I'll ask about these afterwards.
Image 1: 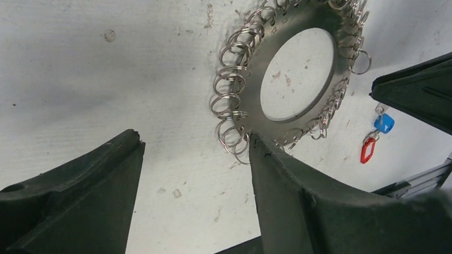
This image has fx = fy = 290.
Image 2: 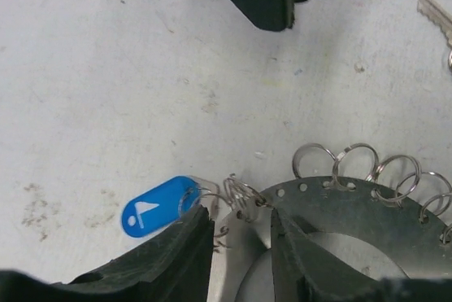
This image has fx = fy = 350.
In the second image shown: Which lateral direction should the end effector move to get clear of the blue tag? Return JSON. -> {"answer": "right"}
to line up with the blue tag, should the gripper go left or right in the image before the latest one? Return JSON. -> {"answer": "right"}
